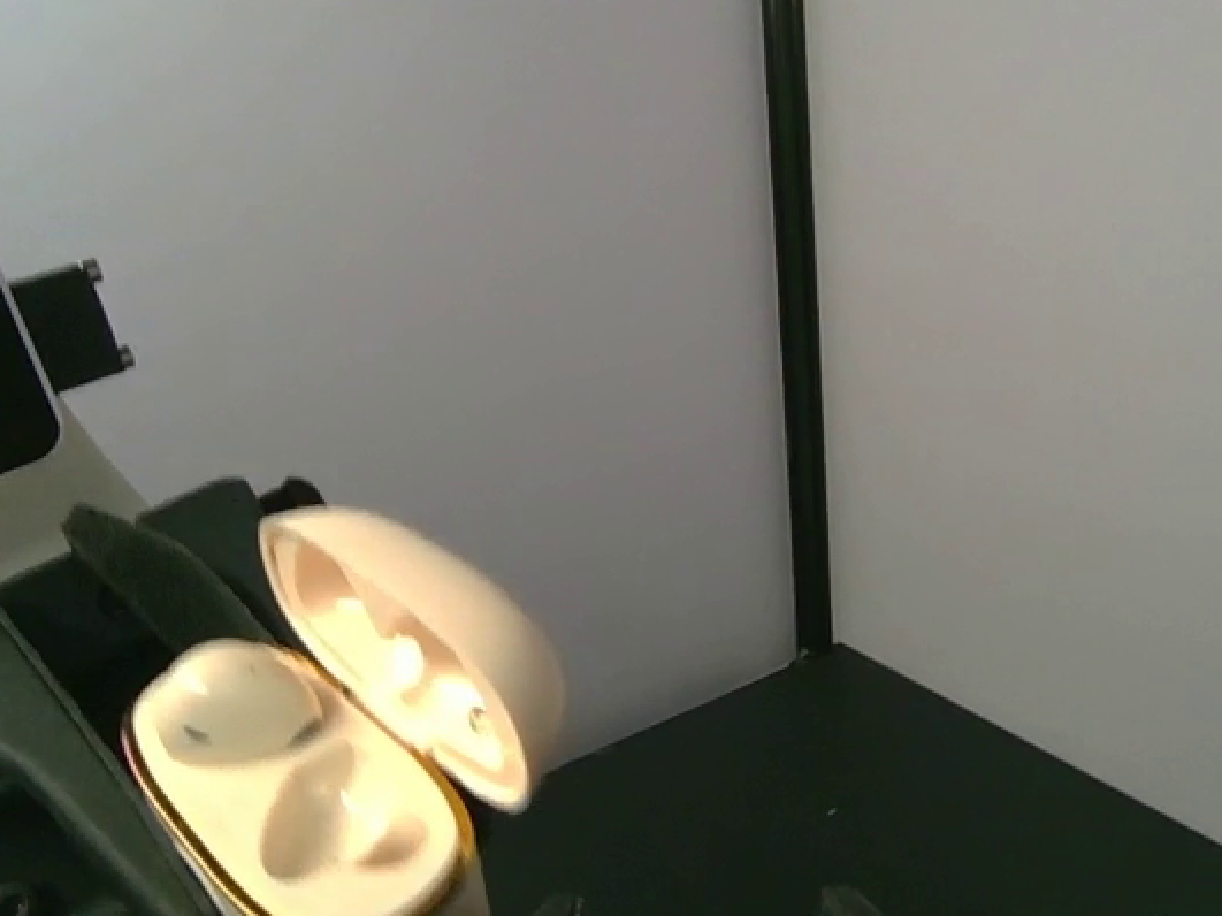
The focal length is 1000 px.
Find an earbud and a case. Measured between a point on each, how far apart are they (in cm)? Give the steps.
Earbud: pixel (238, 710), depth ≈ 11.3 cm
Case: pixel (318, 825), depth ≈ 10.9 cm
Gap across the image ≈ 1.6 cm
Depth gap = 11.3 − 10.9 = 0.4 cm
Straight-line distance = √(gap across the image² + depth gap²) = √(1.6² + 0.4²) = 1.6 cm
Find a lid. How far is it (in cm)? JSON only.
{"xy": [440, 659], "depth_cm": 11.5}
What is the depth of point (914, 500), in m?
0.913
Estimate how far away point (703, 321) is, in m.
0.934
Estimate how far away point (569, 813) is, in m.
0.810
